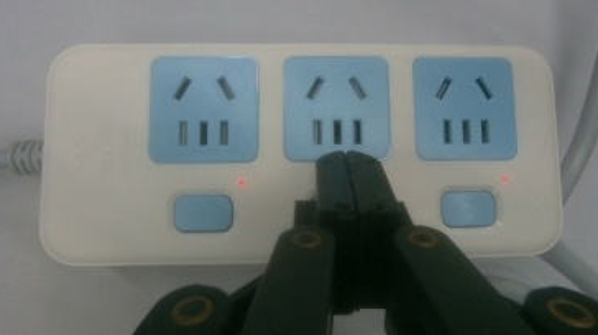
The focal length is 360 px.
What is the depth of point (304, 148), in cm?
11.2
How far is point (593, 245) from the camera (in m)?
0.144
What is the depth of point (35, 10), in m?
0.143
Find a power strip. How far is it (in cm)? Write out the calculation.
Position in the image: (191, 128)
Edges: (45, 154), (557, 154)
Apparent size = 557 - 45 = 512 px
Real size ≈ 16.3 cm
Depth = focal length × real size / apparent size = 360 × 16.3 / 512 = 11.5 cm
